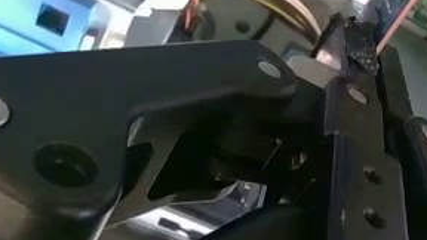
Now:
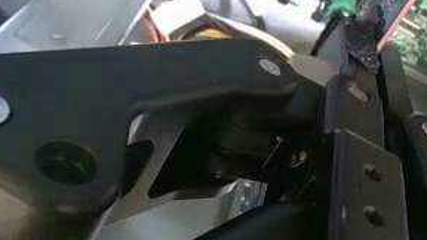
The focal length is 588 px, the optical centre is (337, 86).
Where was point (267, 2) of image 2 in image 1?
out of view
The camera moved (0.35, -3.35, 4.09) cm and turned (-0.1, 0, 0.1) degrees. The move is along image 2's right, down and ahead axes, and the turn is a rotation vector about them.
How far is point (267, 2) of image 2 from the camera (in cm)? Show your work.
In image 1: out of view, so can't triangulate
Depth ≈ 32.6 cm
